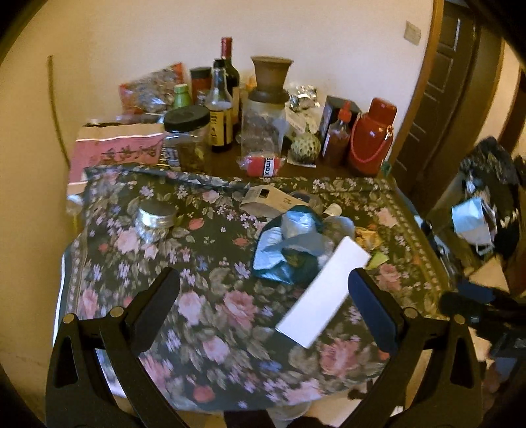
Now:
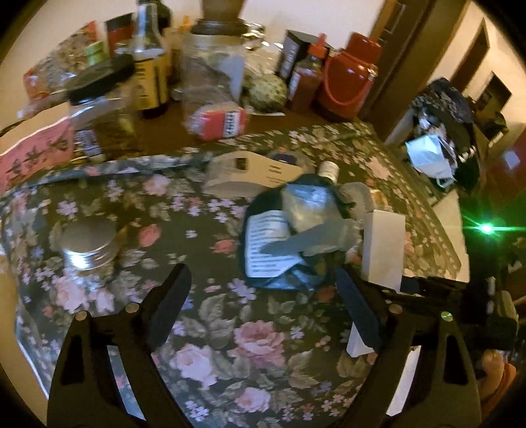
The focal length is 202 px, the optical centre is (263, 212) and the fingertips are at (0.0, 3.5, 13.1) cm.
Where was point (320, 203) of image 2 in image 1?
[306, 225]
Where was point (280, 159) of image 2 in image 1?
[298, 197]
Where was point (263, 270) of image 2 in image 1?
[262, 263]
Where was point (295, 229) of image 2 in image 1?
[284, 237]
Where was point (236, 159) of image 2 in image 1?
[262, 189]
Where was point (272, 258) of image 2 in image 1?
[267, 255]
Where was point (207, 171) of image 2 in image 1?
[245, 195]
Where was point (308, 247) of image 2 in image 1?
[286, 245]
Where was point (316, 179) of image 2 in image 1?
[306, 207]
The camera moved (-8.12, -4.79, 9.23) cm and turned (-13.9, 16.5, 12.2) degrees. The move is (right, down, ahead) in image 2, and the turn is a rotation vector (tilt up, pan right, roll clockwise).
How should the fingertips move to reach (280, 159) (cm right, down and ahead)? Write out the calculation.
In image 1: (298, 197)
Lens distortion: small
With the camera's turn undone = (298, 197) rotated by (13.9, -16.5, -12.2) degrees = (230, 145)
Disparity in x = 230 - 280 = -50 px
Pixels from centre = 230 - 263 = -33 px
Depth = (focal length * move right - pixels from centre * move ahead) / disparity = (202 * (-8.12) - (-33) * 9.23) / (-50) = (-1640.24 - (-304.59)) / (-50) = -1335.65 / (-50) = 26.7 cm
Right of the camera = (x - centre x) * depth / focal length = (280 - 263) * 26.7 / 202 = 2.2 cm
Down from the camera = (y - centre y) * depth / focal length = (159 - 212) * 26.7 / 202 = -7.0 cm
Offset = (right, down, depth) - fingertips = (2.2, -7.0, 26.7) - (0.0, 3.5, 13.1) = (2.2, -10.5, 13.6) cm
Between the fingers? no
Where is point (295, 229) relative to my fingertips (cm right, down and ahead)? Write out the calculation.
In image 1: (284, 237)
Lens distortion: small
With the camera's turn undone = (284, 237) rotated by (13.9, -16.5, -12.2) degrees = (225, 189)
Disparity in x = 225 - 295 = -70 px
Pixels from centre = 225 - 263 = -38 px
Depth = (focal length * move right - pixels from centre * move ahead) / disparity = (202 * (-8.12) - (-38) * 9.23) / (-70) = (-1640.24 - (-350.74)) / (-70) = -1289.5 / (-70) = 18.4 cm
Right of the camera = (x - centre x) * depth / focal length = (295 - 263) * 18.4 / 202 = 2.9 cm
Down from the camera = (y - centre y) * depth / focal length = (229 - 212) * 18.4 / 202 = 1.5 cm
Offset = (right, down, depth) - fingertips = (2.9, 1.5, 18.4) - (0.0, 3.5, 13.1) = (2.9, -2.0, 5.3) cm
Between the fingers? no
